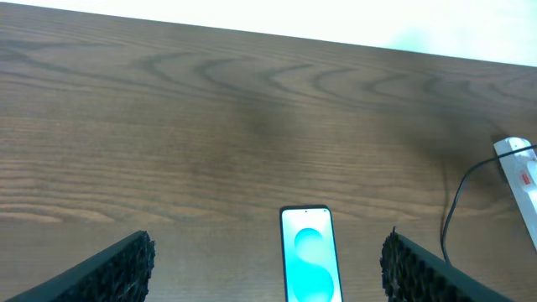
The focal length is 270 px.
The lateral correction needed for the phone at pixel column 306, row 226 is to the right.
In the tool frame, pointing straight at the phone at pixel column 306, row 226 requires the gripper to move down.
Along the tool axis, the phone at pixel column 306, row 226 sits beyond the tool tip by 231 mm.
